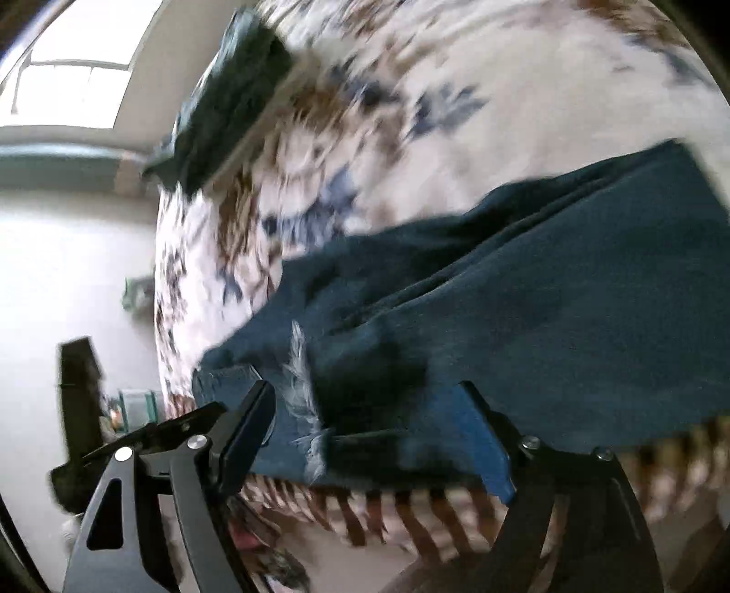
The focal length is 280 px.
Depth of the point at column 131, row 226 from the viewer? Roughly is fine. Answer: about 162 centimetres
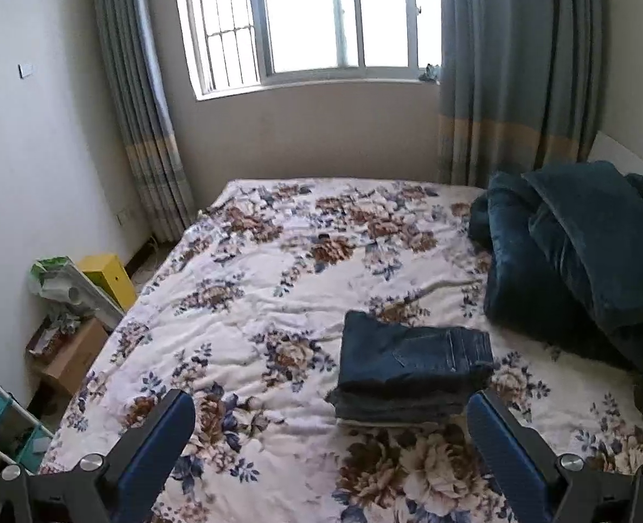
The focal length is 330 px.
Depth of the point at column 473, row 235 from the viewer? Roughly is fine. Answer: about 119 centimetres
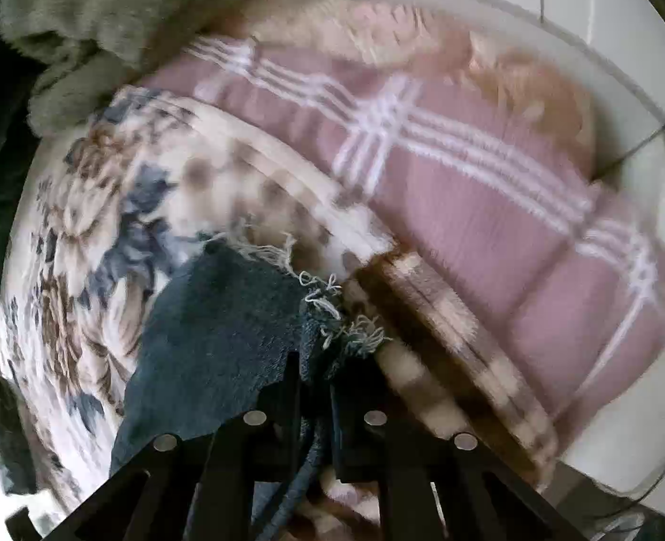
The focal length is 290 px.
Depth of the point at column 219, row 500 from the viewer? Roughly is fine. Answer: about 4 centimetres
